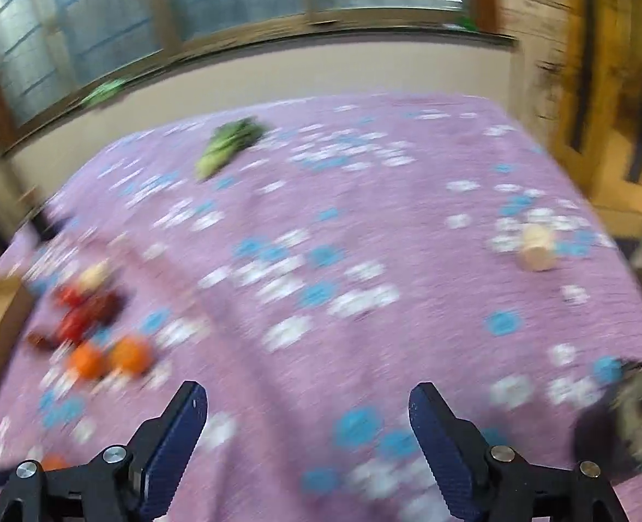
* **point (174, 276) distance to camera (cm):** 29
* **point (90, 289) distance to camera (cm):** 29
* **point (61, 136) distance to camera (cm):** 131
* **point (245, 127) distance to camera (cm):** 50
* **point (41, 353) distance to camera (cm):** 24
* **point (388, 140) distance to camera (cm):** 44
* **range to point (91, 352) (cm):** 21
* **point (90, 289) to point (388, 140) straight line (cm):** 41
